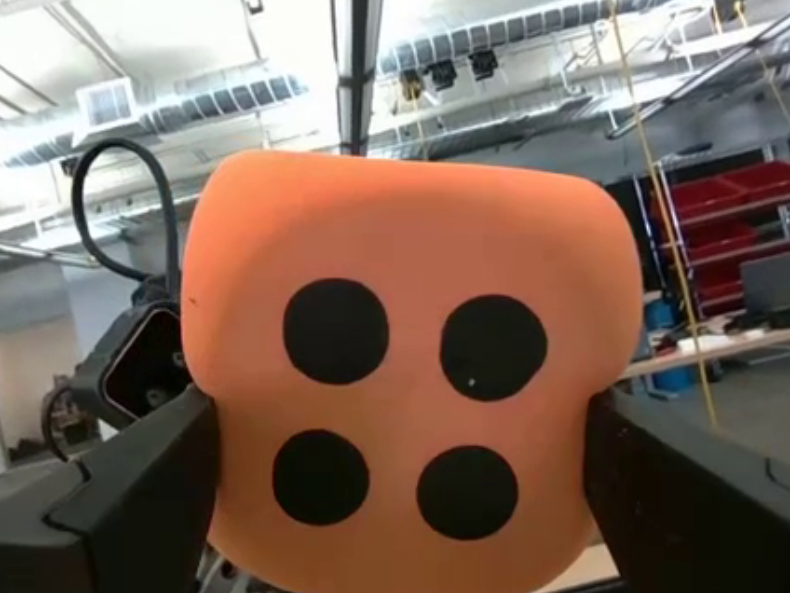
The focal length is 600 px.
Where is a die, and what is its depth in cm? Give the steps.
Pixel: (403, 409)
Edge pixels: (190, 370), (589, 398)
Size in pixels = √((589 - 190)² + (398 - 370)²) = 400 px
Actual size ≈ 6.6 cm
Depth = focal length × actual size / size in pixels = 600 × 6.6 / 400 = 9.9 cm
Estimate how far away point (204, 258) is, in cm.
9.8
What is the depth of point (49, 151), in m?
3.893
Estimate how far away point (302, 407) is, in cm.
9.9
